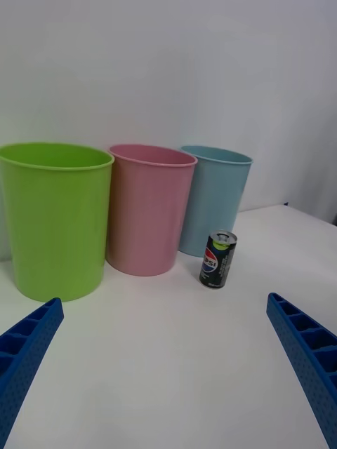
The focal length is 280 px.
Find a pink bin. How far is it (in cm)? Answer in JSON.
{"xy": [147, 197], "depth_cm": 46.1}
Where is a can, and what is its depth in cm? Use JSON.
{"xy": [219, 253], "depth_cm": 49.3}
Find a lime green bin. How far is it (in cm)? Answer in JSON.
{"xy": [56, 211], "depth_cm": 37.9}
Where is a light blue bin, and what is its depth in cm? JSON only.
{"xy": [217, 183], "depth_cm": 55.8}
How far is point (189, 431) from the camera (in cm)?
29.0
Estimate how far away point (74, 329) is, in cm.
39.5
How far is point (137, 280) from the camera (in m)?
0.522
